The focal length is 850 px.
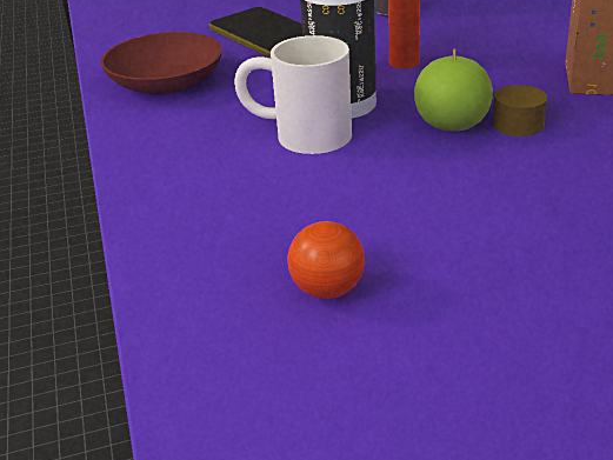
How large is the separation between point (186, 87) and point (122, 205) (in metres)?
0.19

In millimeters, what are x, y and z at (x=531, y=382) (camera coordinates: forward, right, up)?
(487, 130, -89)

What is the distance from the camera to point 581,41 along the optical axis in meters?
0.76

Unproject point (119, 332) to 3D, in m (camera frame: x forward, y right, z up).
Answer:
(0.549, -0.119, -0.065)

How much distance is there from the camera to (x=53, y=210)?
2236mm

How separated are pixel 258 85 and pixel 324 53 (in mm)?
126

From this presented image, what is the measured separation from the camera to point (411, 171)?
69.0cm

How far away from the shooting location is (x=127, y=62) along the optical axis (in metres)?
0.88

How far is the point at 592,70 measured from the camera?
770 millimetres

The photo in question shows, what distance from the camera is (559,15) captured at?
0.95 m

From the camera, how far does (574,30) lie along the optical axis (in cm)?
77.3

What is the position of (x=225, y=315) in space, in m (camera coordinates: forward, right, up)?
(0.555, -0.052, -0.056)

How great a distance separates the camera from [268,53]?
0.89 m

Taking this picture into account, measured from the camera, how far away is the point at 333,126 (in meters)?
0.71
